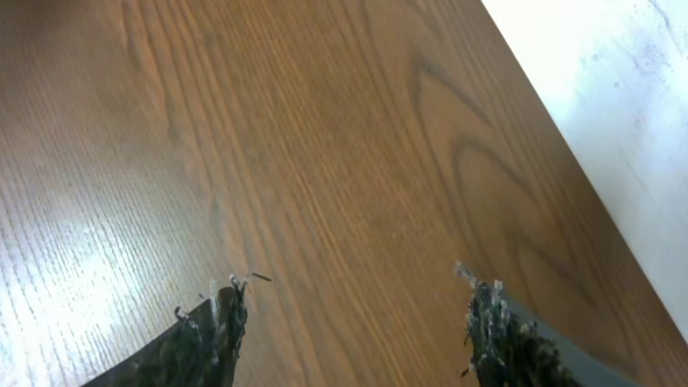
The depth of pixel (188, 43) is 36.0cm.
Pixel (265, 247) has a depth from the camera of 34.1cm.
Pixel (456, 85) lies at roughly 38.6cm from the camera.
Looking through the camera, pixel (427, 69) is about 38.5cm away.
